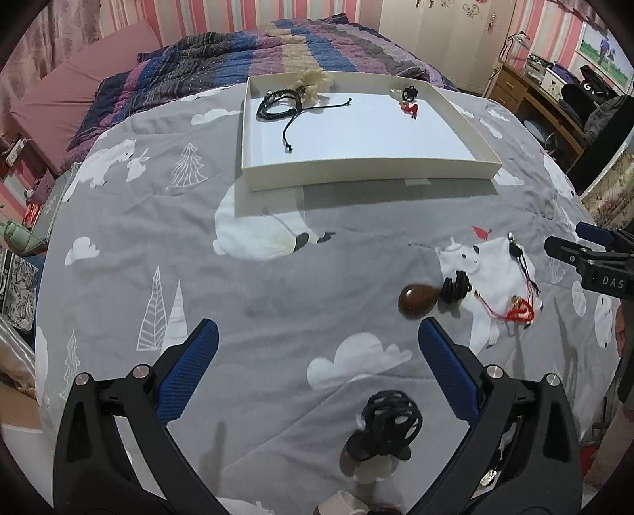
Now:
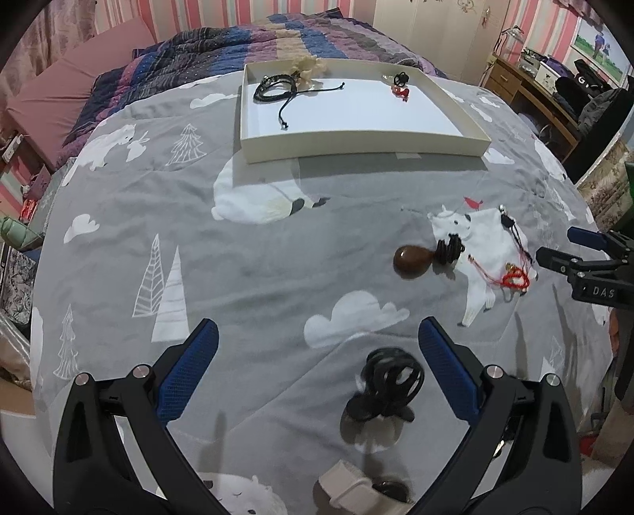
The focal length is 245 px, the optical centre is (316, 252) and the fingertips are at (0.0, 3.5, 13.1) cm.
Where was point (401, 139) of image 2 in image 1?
[411, 165]
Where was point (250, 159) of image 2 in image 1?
[252, 186]
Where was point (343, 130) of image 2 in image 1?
[350, 158]
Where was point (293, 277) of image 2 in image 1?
[297, 319]
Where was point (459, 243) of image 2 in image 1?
[466, 281]
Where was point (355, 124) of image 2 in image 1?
[362, 147]
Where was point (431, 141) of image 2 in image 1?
[441, 166]
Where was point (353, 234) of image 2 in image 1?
[358, 272]
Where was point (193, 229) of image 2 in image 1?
[195, 263]
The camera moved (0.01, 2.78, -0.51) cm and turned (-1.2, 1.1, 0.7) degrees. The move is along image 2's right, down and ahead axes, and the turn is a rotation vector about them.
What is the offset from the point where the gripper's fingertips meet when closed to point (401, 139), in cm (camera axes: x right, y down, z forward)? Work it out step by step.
In image 1: (411, 165)
Lens distortion: too large to triangulate
Estimated depth ≈ 23.9 cm
Right of the camera ≈ 9.4 cm
Down from the camera ≈ -12.6 cm
Offset = (right, down, depth) - fingertips = (9.4, -12.6, 23.9) - (0.0, 3.5, 13.1) = (9.4, -16.1, 10.8) cm
Would closing now pinch that exact spot? no
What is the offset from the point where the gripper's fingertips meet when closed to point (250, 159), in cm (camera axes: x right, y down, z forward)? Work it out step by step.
In image 1: (252, 186)
Lens distortion: too large to triangulate
Estimated depth ≈ 23.0 cm
Right of the camera ≈ -6.8 cm
Down from the camera ≈ -9.5 cm
Offset = (right, down, depth) - fingertips = (-6.8, -9.5, 23.0) - (0.0, 3.5, 13.1) = (-6.8, -13.0, 9.9) cm
Would closing now pinch that exact spot? no
